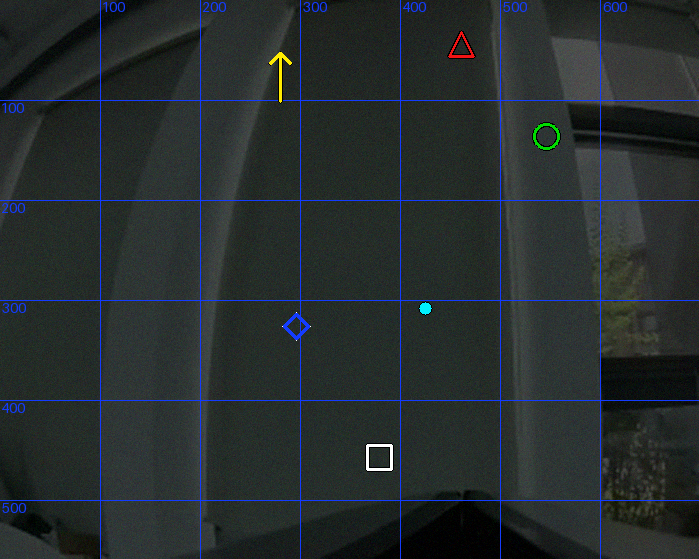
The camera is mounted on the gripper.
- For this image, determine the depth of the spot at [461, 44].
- around 102.1 cm
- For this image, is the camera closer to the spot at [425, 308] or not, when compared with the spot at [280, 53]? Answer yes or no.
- yes
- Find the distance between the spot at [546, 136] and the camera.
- around 65.6 cm
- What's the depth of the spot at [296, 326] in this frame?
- around 88.9 cm
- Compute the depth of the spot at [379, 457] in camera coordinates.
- around 72.7 cm
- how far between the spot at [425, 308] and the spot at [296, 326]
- around 32.6 cm
